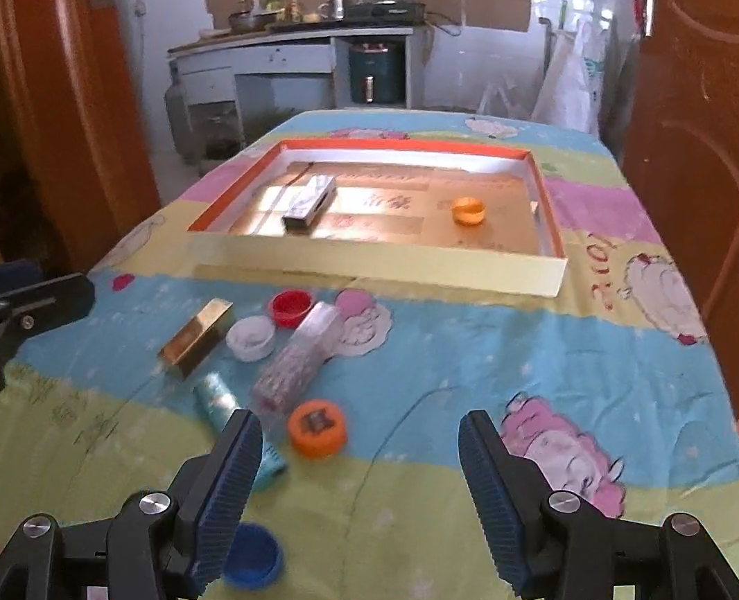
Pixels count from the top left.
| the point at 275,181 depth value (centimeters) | 46.5 |
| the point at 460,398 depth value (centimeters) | 23.0 |
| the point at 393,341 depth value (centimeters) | 26.7 |
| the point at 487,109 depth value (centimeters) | 130.3 |
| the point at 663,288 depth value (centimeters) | 29.7 |
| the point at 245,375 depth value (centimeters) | 25.2 |
